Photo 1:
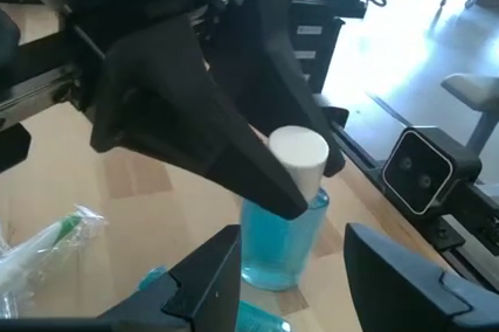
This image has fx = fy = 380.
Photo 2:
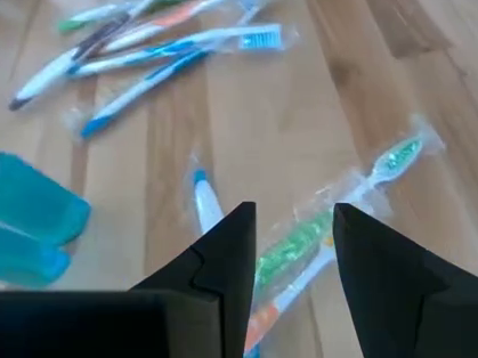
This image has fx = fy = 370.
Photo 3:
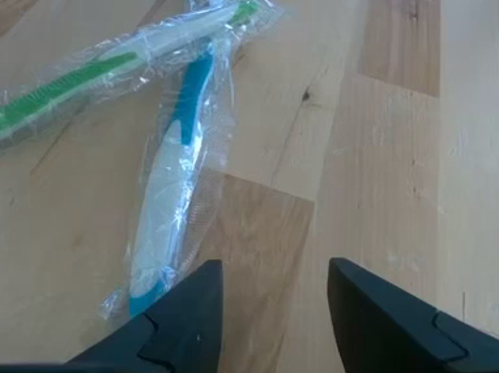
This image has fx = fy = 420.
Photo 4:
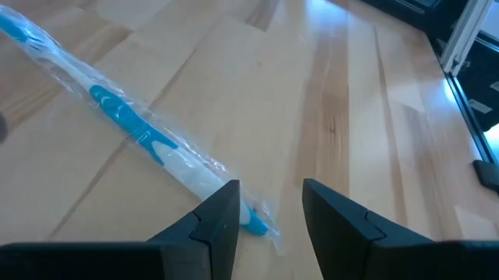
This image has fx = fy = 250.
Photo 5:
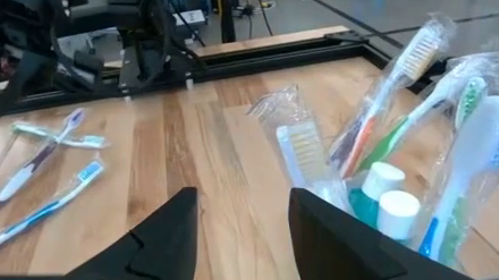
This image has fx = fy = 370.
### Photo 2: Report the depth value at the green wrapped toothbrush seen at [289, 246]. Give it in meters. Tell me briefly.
0.199 m, roughly.

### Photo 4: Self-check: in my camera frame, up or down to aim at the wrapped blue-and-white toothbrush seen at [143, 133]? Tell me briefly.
Move the hand up.

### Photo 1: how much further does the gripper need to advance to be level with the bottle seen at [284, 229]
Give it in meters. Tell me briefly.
Roughly 0.044 m ahead of the tips.

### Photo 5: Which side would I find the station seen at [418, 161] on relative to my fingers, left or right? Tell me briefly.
From what I can see, right.

